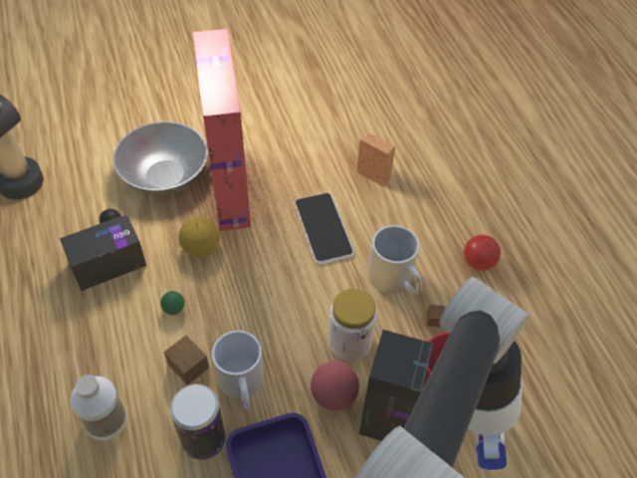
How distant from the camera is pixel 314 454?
102.8cm

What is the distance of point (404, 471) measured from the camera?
19.75 inches

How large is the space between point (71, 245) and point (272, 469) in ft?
1.615

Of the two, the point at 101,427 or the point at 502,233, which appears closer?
the point at 101,427

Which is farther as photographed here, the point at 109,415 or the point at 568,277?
the point at 568,277

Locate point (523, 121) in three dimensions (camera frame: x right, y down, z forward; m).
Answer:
(0.423, -0.242, 1.488)

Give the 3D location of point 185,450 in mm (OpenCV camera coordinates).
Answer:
(-193, 307, 1044)

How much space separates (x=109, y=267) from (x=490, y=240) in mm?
647

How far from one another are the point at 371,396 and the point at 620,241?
2.046 ft

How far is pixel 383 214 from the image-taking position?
52.56 inches

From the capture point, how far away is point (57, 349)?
3.795ft

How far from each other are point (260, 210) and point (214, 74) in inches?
11.63

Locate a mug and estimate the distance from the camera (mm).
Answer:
[238,358], 1149 mm

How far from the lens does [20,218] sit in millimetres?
1311

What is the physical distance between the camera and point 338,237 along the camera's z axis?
1291mm

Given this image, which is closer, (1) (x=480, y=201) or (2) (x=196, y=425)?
(2) (x=196, y=425)

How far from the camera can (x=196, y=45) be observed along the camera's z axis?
117.0 centimetres

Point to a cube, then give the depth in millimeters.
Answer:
[434, 315], 1179 millimeters

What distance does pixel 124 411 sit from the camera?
107.7 cm
